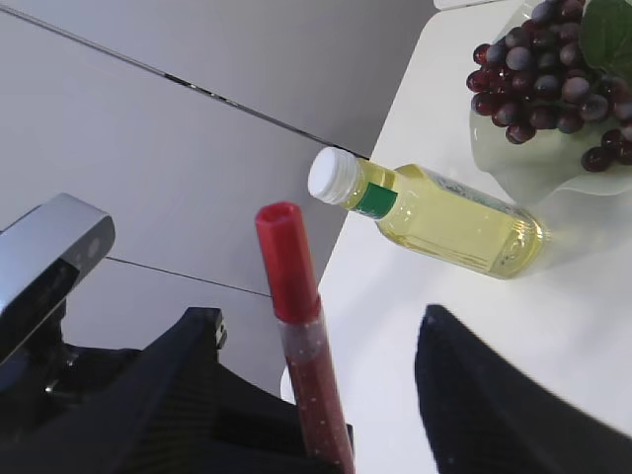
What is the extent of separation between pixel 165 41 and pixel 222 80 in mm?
122

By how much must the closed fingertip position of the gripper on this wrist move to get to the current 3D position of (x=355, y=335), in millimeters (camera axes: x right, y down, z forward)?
(49, 126, 505)

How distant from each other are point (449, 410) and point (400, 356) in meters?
0.459

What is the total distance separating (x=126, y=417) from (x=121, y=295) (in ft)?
3.510

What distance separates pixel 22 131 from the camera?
2.880ft

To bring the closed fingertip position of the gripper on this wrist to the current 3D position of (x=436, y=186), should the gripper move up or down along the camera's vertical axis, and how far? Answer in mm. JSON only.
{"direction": "up", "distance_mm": 50}

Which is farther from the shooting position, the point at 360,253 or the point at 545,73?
the point at 360,253

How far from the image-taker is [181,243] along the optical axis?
105.4cm

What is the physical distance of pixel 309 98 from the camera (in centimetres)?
102.0

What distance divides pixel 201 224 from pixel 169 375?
991 mm

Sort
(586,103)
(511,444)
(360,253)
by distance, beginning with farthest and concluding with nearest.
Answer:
(360,253)
(586,103)
(511,444)

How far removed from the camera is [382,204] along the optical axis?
0.372m

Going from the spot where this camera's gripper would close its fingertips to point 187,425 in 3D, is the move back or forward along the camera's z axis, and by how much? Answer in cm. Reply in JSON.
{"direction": "back", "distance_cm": 2.6}

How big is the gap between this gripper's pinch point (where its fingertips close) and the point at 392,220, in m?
0.268

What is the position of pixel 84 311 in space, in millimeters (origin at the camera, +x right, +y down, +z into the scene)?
(-500, 200, 1046)

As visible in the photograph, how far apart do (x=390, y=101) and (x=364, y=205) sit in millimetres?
768

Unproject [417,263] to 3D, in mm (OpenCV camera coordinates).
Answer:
(113, 51, 554)

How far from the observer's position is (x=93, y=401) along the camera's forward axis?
78 mm

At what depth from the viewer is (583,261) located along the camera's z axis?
1.242 ft

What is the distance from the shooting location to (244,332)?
1.187 metres

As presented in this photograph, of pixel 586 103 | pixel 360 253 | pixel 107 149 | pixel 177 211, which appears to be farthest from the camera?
pixel 177 211

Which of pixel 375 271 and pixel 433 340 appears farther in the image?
pixel 375 271

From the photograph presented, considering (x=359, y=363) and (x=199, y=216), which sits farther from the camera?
(x=199, y=216)

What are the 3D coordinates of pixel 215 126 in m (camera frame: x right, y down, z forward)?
(-0.206, -0.184, 0.980)

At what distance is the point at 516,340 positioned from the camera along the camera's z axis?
411 mm

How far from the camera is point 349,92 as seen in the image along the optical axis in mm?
1042

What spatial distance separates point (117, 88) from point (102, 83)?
0.025 metres
